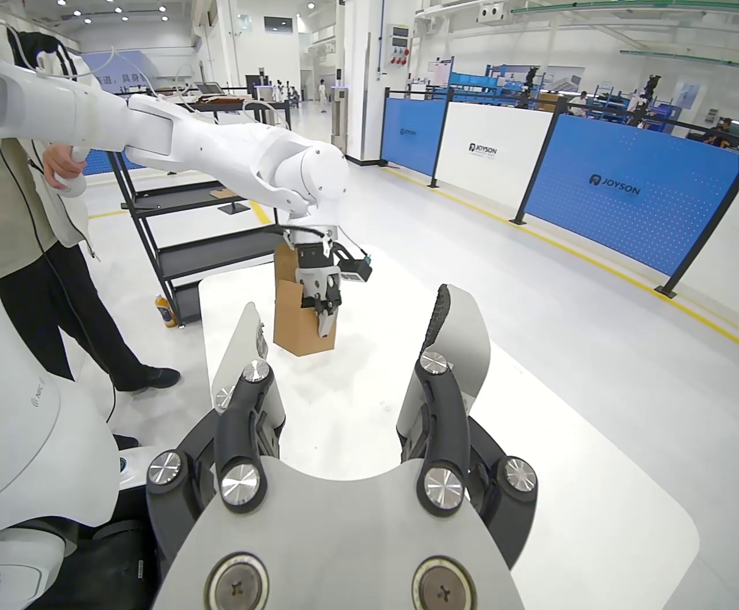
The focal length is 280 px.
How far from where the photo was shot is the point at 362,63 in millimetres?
3504

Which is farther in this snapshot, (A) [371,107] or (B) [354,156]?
(B) [354,156]

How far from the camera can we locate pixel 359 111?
388.1 cm

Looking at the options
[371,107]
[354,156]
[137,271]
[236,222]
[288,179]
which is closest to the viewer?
[288,179]

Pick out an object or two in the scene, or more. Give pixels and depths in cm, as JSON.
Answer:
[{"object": "carton", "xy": [291, 330], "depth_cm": 49.8}, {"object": "small bottle", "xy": [166, 309], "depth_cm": 150.3}, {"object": "black shelf rack", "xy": [208, 257], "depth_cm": 148.5}]

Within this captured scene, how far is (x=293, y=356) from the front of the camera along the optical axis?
58.8 centimetres

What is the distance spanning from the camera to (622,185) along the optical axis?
199.6 centimetres

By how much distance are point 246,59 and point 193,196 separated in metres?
4.888

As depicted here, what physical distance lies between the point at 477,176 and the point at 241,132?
3.373 metres

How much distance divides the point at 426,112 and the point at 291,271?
12.877 ft

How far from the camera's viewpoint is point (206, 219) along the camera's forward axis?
2.615 m

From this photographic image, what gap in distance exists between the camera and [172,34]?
4139mm

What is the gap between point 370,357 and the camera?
1.926 feet

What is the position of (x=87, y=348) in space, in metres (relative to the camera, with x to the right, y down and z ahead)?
(-0.947, 0.172, 0.992)

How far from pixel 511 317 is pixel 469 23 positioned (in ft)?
18.314

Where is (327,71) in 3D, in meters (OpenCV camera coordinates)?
(-0.411, -4.194, 4.907)

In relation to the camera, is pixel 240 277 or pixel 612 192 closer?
pixel 240 277

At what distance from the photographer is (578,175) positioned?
225.4 cm
